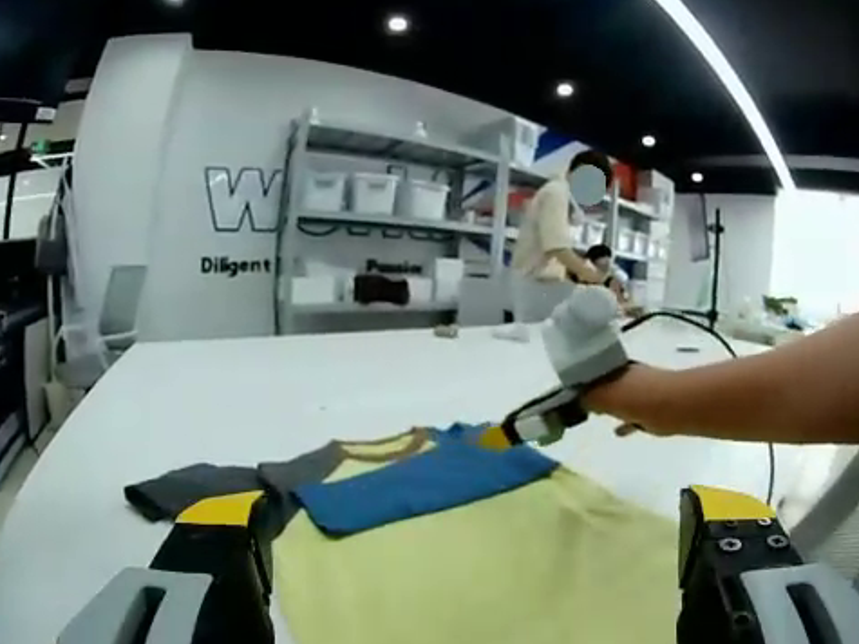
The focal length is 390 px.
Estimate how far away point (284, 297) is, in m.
2.01
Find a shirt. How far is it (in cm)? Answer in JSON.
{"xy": [547, 230], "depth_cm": 182.2}
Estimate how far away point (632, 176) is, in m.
4.83
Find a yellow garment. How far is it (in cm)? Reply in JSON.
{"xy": [485, 628], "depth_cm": 21.3}
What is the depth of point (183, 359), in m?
0.73
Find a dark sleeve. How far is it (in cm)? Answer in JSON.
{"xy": [169, 492], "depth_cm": 27.1}
